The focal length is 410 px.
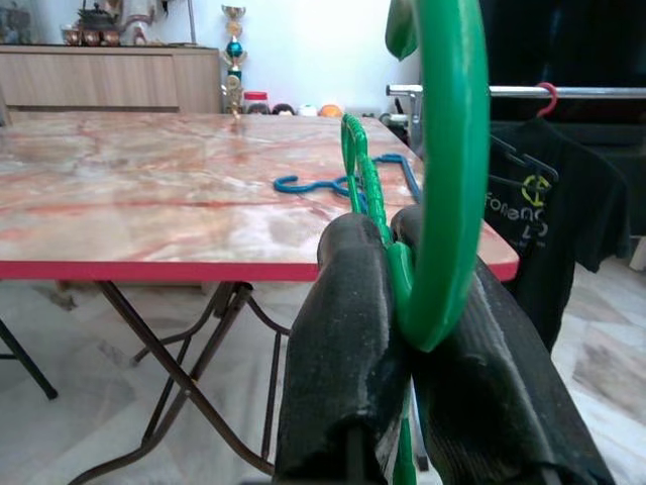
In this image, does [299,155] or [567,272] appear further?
[567,272]

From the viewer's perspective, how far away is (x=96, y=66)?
47.18 inches

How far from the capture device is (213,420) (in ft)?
2.415

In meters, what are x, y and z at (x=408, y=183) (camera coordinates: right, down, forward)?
(0.113, -0.069, 0.559)

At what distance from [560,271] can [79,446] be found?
1.166 meters

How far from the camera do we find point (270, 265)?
34.4 centimetres

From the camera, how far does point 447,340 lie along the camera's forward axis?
0.059 metres

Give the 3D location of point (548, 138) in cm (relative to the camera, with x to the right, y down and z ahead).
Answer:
(46.3, -19.6, 84.4)

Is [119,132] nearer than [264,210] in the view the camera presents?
No

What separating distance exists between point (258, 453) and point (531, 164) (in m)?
0.896

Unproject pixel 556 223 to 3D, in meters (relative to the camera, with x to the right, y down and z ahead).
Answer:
(0.495, -0.020, 0.868)

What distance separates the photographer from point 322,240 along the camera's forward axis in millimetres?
88

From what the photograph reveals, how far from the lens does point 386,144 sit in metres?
0.790

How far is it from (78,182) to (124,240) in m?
0.223

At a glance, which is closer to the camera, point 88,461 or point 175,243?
point 175,243

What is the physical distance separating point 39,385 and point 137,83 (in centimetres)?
88.1

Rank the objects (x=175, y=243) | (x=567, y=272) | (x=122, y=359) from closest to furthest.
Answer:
(x=175, y=243), (x=567, y=272), (x=122, y=359)

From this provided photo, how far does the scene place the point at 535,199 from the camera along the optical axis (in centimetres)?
88.4

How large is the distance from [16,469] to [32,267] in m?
0.834

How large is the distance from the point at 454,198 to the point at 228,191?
477mm

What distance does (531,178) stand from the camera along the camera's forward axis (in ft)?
2.872

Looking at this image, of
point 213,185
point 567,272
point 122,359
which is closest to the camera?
point 213,185

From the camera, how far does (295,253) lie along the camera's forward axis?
0.361 meters
